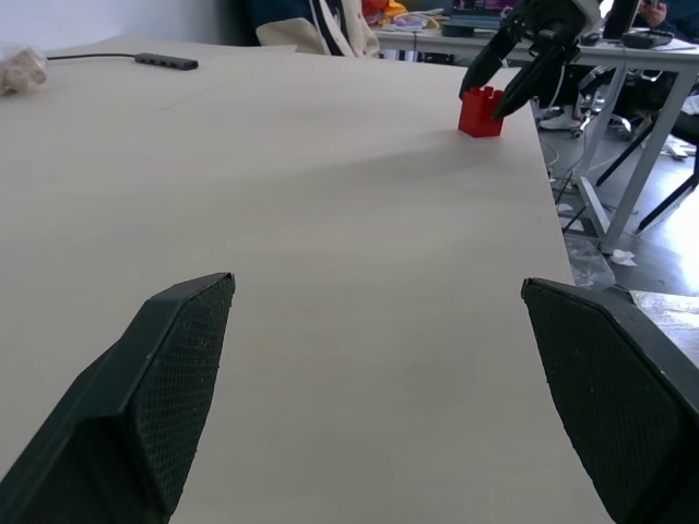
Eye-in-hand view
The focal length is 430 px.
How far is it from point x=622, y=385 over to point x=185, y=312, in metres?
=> approx. 0.073 metres
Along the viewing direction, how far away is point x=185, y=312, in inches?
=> approx. 2.9 inches
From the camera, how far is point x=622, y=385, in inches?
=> approx. 2.7 inches
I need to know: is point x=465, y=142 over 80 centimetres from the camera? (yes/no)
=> no
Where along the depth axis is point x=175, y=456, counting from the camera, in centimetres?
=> approx. 6.9 centimetres
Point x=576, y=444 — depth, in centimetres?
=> approx. 7.9 centimetres
